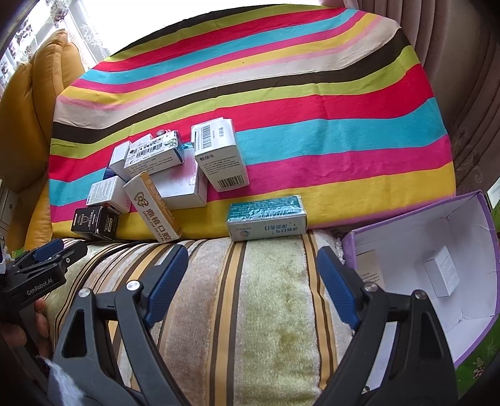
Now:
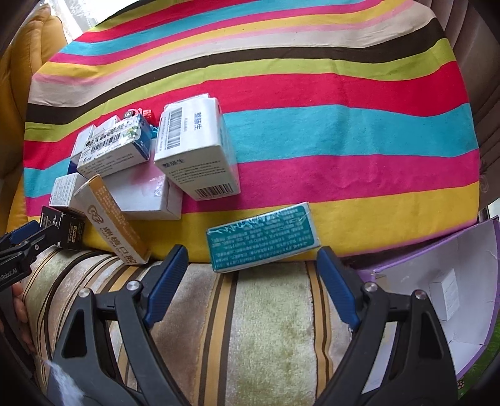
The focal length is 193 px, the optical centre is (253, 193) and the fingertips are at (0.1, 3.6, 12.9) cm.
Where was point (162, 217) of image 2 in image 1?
[192, 204]
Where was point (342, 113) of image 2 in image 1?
[321, 125]
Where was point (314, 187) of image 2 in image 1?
[301, 177]
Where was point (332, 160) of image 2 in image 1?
[314, 158]
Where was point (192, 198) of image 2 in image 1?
[215, 189]
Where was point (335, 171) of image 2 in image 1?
[316, 165]
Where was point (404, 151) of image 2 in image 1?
[375, 147]
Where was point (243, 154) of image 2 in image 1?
[250, 159]
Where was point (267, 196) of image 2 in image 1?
[268, 185]
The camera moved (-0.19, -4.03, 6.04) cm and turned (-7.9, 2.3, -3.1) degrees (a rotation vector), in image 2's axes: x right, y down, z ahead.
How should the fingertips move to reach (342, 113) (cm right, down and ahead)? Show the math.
Match in image 1: (321, 125)
Lens distortion: too large to triangulate
Depth by eye ≈ 17.7 cm
Right of the camera ≈ 9.5 cm
Down from the camera ≈ -8.5 cm
From the fingertips = (right, down, depth) - fingertips = (9.5, -8.5, 17.7) - (0.1, 3.6, 12.9) = (9.4, -12.1, 4.8) cm
Is that point where the fingertips would close? no
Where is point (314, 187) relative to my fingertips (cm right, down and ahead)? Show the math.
Match in image 1: (301, 177)
Lens distortion: small
With the camera's turn undone = (301, 177) rotated by (7.9, -2.3, 3.1) degrees = (295, 152)
Disparity in y = 152 - 187 = -35 px
Pixels from centre = 152 - 193 = -41 px
Depth = (focal length × move down - pixels from centre × move ahead) / disparity = (193 × (-4.03) - (-41) × 6.04) / (-35) = (-777.79 - (-247.64)) / (-35) = -530.15 / (-35) = 15.1 cm
Right of the camera ≈ 5.0 cm
Down from the camera ≈ -0.5 cm
From the fingertips = (right, down, depth) - fingertips = (5.0, -0.5, 15.1) - (0.1, 3.6, 12.9) = (4.9, -4.1, 2.2) cm
Is that point where the fingertips would close? no
